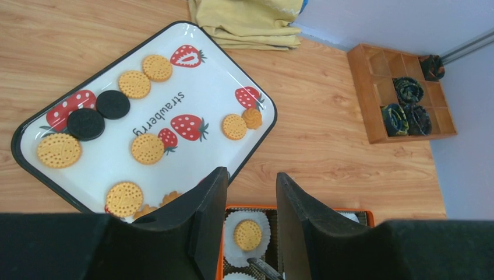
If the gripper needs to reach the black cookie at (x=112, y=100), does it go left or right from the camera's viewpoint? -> left
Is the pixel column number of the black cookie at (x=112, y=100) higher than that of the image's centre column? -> no
